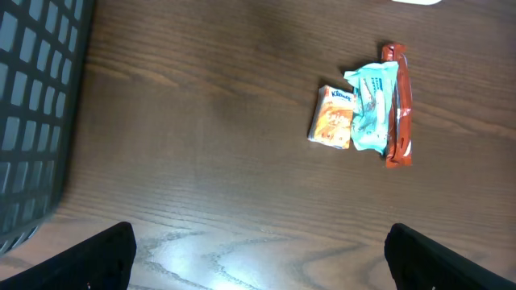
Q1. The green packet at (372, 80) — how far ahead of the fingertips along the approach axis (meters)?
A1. approx. 0.268m

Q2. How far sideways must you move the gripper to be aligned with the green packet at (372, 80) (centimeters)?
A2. 14.4cm to the right

